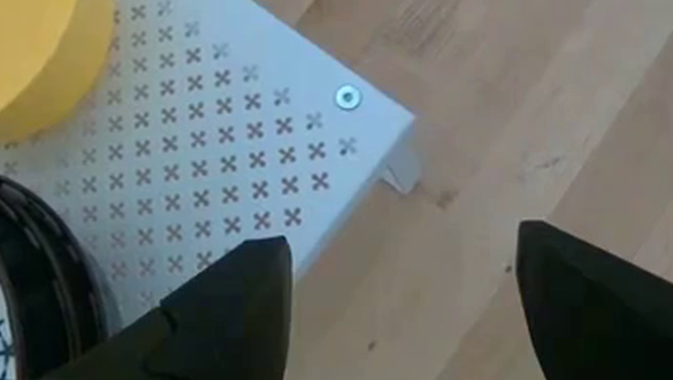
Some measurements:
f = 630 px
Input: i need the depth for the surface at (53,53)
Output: 0.200 m
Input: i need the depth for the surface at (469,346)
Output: 0.334 m
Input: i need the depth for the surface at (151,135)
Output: 0.235 m
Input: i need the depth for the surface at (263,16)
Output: 0.236 m
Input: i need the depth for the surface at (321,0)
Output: 0.381 m
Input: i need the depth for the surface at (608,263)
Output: 0.087 m
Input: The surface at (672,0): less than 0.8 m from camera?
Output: yes
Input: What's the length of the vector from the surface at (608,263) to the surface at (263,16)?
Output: 0.180 m
